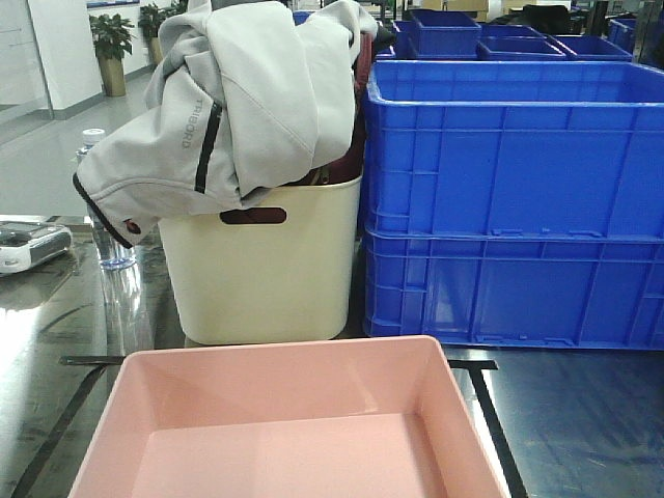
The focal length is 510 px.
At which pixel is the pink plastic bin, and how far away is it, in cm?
(389, 413), 57.4 cm
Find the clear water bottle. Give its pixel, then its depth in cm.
(115, 254), 86.5 cm
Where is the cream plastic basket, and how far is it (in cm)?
(278, 267), 62.7 cm
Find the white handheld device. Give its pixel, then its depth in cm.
(25, 245), 82.9 cm
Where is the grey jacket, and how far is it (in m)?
(242, 101), 0.459 m
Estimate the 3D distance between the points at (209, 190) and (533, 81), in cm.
60.0
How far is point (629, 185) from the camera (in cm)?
58.4
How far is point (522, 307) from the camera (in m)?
0.66
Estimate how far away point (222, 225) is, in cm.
59.6
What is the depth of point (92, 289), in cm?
82.6
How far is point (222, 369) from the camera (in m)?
0.54
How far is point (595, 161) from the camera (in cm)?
57.5
